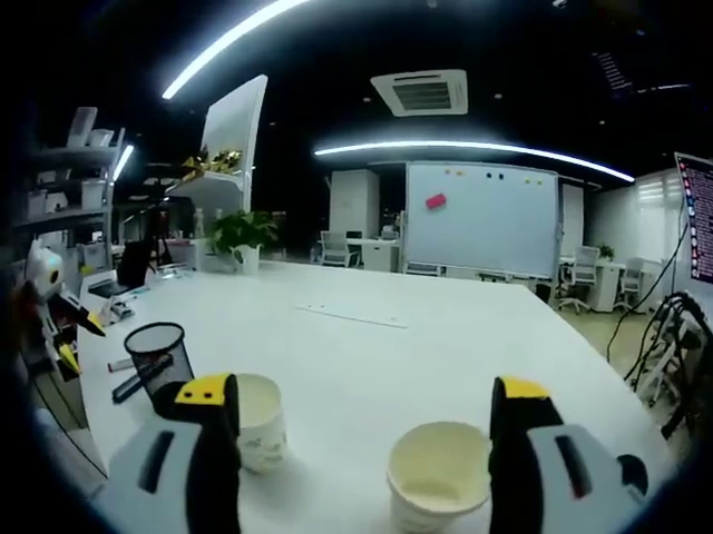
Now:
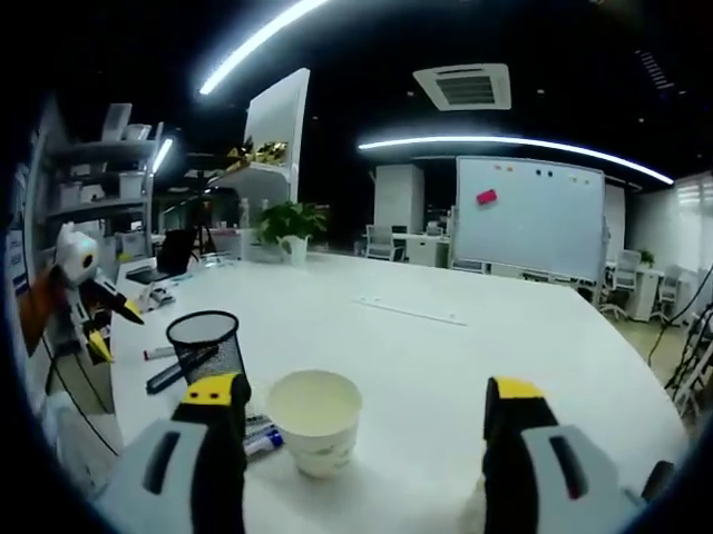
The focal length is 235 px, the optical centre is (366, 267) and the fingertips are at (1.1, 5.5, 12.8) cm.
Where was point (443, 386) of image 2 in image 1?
[382, 387]
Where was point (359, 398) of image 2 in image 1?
[278, 396]
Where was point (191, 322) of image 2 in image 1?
[144, 333]
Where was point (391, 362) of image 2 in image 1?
[331, 365]
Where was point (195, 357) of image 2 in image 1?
[153, 368]
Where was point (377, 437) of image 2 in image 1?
[314, 437]
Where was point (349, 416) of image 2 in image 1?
[269, 411]
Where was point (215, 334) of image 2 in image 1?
[164, 344]
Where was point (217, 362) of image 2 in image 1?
[173, 370]
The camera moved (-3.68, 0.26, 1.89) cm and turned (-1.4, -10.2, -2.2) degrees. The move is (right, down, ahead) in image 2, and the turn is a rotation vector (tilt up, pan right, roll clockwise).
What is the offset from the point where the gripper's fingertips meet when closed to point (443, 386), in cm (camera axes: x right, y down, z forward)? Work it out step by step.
In image 1: (382, 387)
Lens distortion: too large to triangulate
Estimated depth: about 27.0 cm
Right of the camera: about 10.3 cm
Down from the camera: about 15.8 cm
From the fingertips = (right, down, depth) - fingertips = (10.3, 15.8, 27.0) - (1.1, 5.5, 12.8) = (9.2, 10.3, 14.2) cm
Is that point where the fingertips would close? no
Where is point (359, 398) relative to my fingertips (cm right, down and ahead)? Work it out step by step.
In image 1: (278, 396)
Lens distortion: too large to triangulate
Estimated depth: about 15.1 cm
Right of the camera: about -0.5 cm
Down from the camera: about 9.6 cm
From the fingertips = (right, down, depth) - fingertips = (-0.5, 9.6, 15.1) - (1.1, 5.5, 12.8) = (-1.6, 4.1, 2.3) cm
Is that point where the fingertips would close? no
